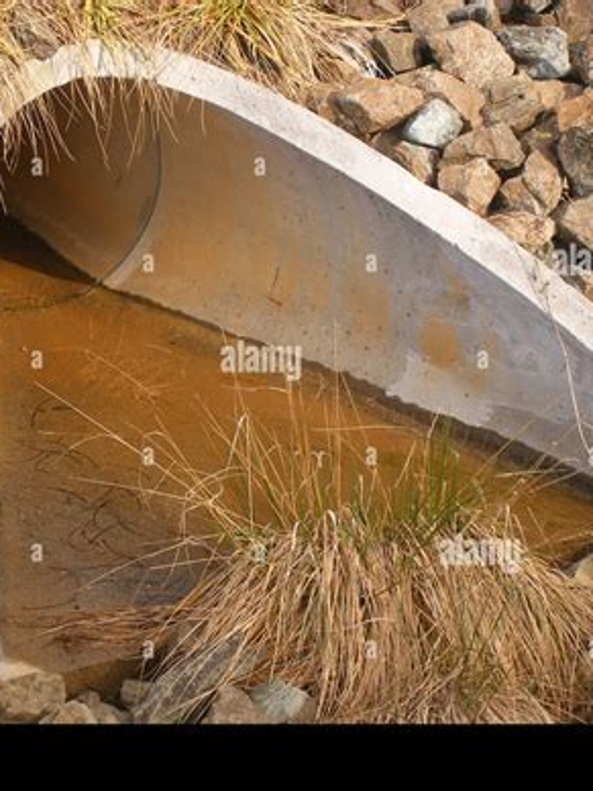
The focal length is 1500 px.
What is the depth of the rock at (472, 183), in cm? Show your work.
Endpoints: (440, 165), (495, 196)
Real size: about 23.8 cm
Size in pixels = sqrt((495 - 440)^2 + (196 - 165)^2) = 63 px
Distance from the camera = focal length * real size / size in pixels = 1500 * 23.8 / 63 = 566.7 cm
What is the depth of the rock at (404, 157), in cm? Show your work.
Endpoints: (372, 138), (434, 180)
Real size: about 28.7 cm
Size in pixels = sqrt((434 - 372)^2 + (180 - 138)^2) = 75 px
Distance from the camera = focal length * real size / size in pixels = 1500 * 28.7 / 75 = 574.0 cm
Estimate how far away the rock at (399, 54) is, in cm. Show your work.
Endpoints: (371, 48), (420, 48)
Real size: about 19.9 cm
Size in pixels = 420 - 371 = 49 px
Distance from the camera = focal length * real size / size in pixels = 1500 * 19.9 / 49 = 609.2 cm
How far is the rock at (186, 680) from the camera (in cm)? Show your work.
Endpoints: (138, 722), (239, 637)
Real size: about 35.5 cm
Size in pixels = sqrt((239 - 138)^2 + (722 - 637)^2) = 132 px
Distance from the camera = focal length * real size / size in pixels = 1500 * 35.5 / 132 = 403.4 cm
